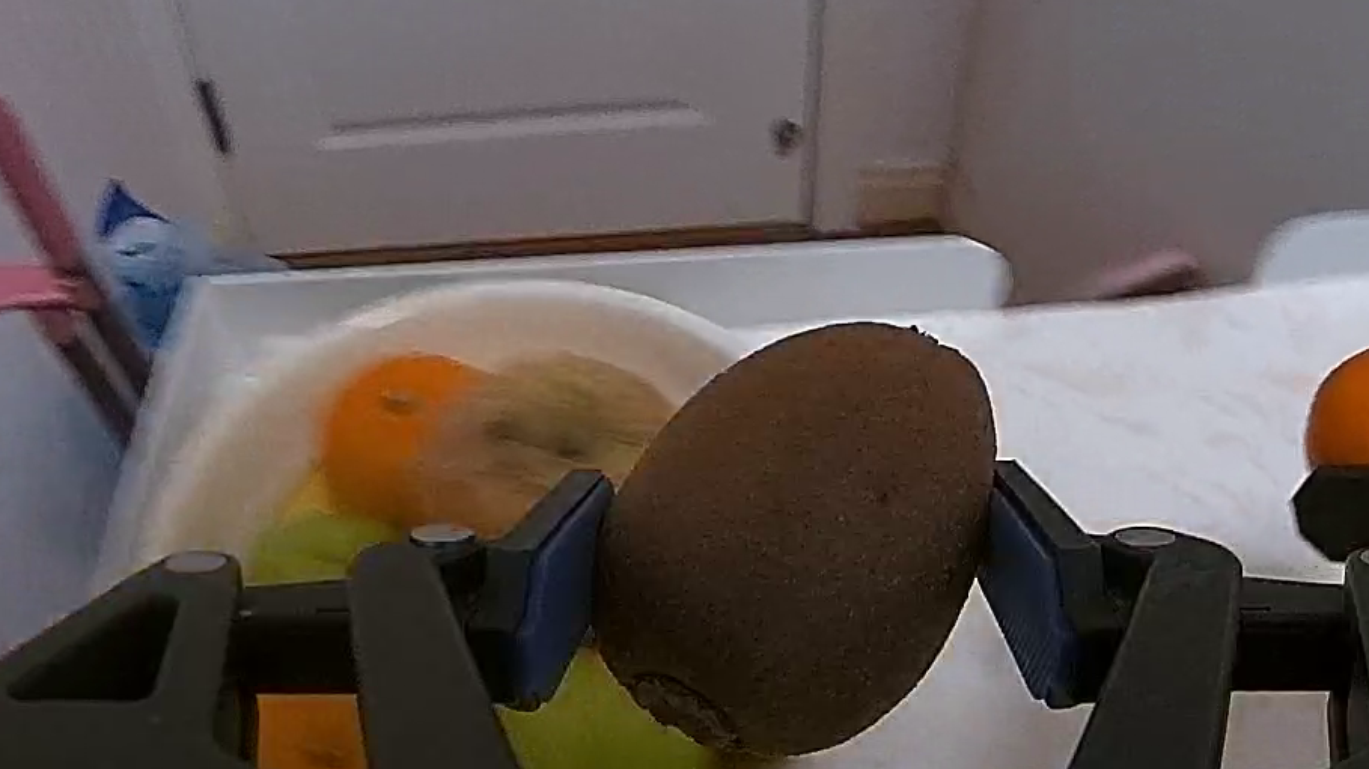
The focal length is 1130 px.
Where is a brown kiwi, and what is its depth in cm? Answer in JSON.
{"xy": [791, 548], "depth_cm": 12.6}
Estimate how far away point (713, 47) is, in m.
1.341
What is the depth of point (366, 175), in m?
1.392
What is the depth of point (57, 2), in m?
0.978
